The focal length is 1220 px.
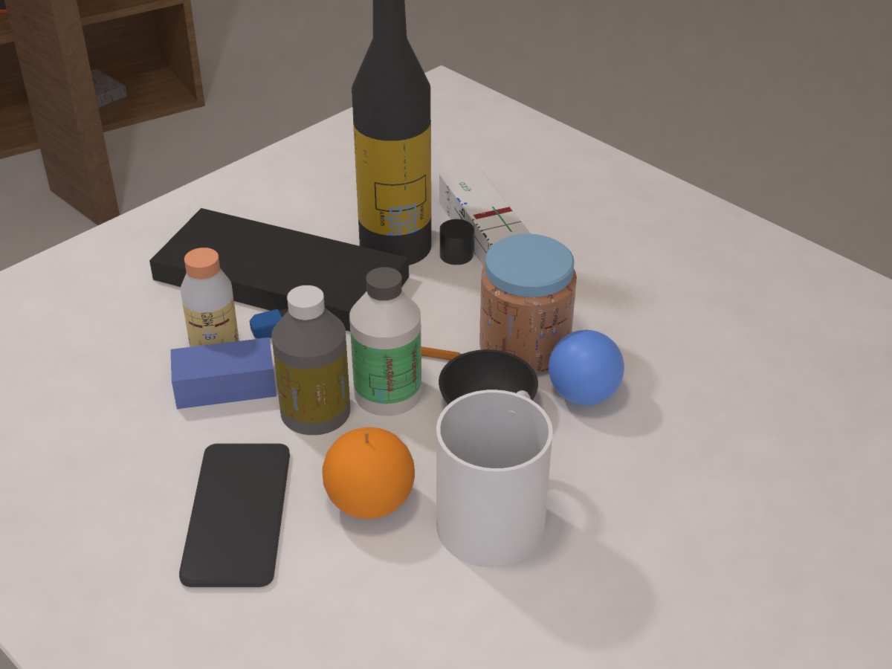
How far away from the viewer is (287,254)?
4.044ft

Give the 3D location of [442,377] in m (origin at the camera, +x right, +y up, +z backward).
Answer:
(-0.003, -0.039, -1.088)

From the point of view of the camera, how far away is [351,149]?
1.439m

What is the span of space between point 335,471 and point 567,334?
0.910ft

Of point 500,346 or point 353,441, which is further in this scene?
point 500,346

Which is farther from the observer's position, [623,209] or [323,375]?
[623,209]

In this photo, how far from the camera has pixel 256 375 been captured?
1.089m

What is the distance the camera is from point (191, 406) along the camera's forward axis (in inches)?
43.20

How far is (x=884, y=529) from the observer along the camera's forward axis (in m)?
0.990

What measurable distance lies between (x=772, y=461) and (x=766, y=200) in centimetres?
164.8

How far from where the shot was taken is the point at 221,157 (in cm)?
272.1

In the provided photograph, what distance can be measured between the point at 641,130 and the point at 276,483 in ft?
6.527

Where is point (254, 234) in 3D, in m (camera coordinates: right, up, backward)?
(-0.198, 0.103, -1.259)

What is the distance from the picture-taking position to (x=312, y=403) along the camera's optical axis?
3.432 ft

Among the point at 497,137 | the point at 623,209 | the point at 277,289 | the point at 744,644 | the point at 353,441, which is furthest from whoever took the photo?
the point at 497,137

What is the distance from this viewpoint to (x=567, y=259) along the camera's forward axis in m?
1.093

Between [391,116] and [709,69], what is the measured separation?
2080 millimetres
